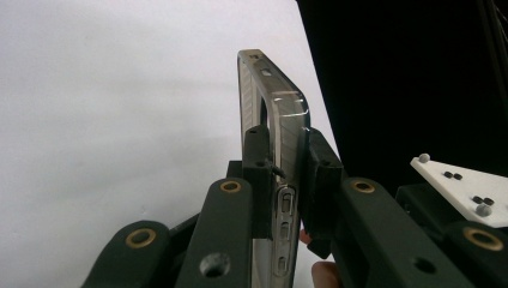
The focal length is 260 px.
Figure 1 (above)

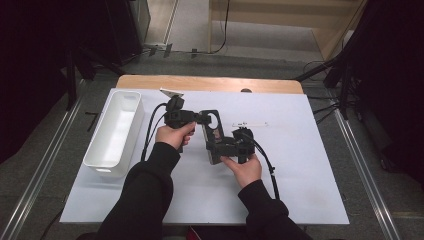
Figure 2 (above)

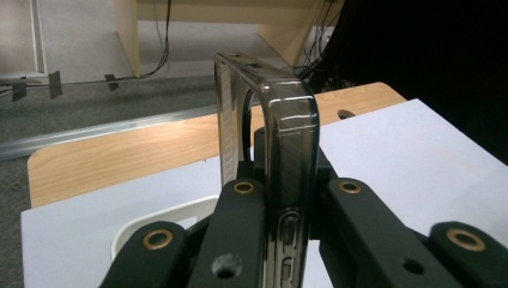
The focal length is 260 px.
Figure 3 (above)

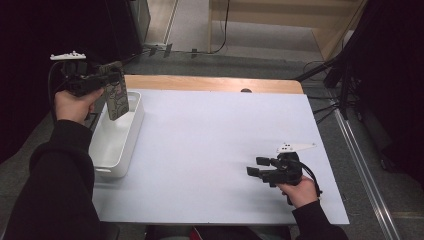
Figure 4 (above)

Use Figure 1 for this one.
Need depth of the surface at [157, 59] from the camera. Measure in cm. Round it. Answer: 21
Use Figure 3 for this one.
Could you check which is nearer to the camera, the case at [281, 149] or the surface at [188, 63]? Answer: case at [281, 149]
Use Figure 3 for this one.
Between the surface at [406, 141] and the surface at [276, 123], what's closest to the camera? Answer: surface at [276, 123]
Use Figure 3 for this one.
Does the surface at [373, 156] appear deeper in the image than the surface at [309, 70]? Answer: No.
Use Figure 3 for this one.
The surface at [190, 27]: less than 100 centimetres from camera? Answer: No.
